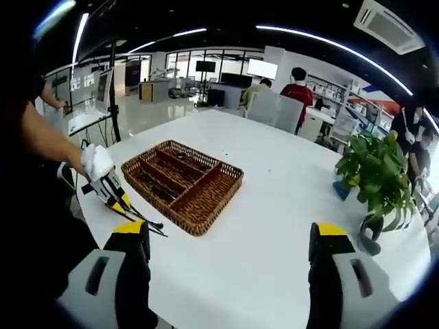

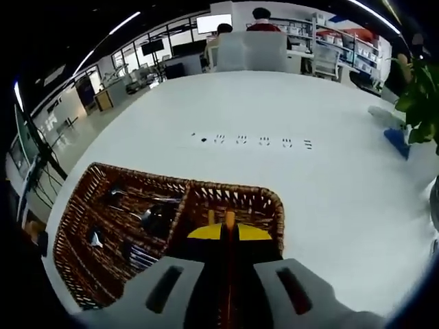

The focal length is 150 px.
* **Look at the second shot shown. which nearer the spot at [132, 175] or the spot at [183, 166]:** The spot at [132, 175].
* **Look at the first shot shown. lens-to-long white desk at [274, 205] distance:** 438 mm.
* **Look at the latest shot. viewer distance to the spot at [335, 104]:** 360 mm.
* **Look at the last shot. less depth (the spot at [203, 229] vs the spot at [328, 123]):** The spot at [203, 229].
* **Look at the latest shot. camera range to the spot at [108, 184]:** 216 mm.
